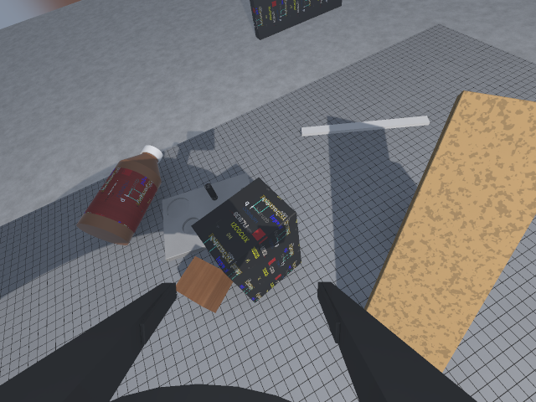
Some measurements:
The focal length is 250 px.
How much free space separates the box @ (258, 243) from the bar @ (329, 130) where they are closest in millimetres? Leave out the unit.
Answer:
182
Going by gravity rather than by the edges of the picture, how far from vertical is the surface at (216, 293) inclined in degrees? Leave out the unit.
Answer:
1
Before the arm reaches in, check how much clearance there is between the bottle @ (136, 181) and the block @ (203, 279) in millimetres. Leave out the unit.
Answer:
108
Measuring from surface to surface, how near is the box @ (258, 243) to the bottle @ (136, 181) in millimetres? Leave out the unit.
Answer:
141
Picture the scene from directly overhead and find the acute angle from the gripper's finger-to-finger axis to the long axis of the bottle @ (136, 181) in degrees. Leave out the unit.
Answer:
76
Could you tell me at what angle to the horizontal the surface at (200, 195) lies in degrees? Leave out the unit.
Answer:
0
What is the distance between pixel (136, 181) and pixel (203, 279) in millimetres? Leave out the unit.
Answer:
173
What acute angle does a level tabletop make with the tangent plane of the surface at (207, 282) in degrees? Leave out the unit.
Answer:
0
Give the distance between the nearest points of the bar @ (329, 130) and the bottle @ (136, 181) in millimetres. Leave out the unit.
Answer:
228
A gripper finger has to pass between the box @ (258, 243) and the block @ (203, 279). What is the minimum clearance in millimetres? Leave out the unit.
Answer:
5
